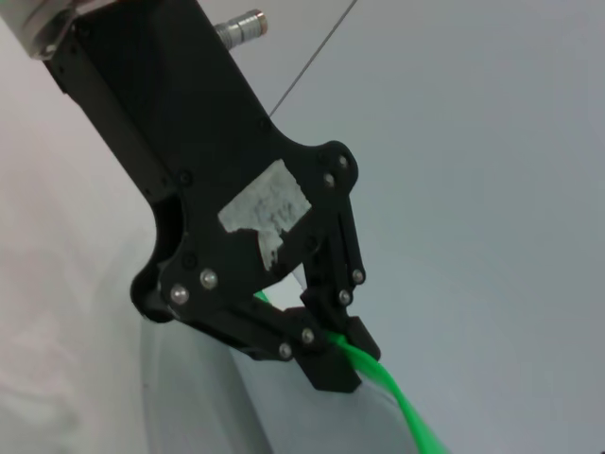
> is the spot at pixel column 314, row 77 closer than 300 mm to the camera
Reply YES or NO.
NO.
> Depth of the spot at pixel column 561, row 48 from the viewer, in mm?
407 mm.
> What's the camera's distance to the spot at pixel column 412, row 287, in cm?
47.6 cm.
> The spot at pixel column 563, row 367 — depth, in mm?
394 mm.
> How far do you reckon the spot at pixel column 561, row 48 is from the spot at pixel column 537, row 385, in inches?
9.4 in.
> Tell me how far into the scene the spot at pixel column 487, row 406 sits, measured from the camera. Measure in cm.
43.1 cm.
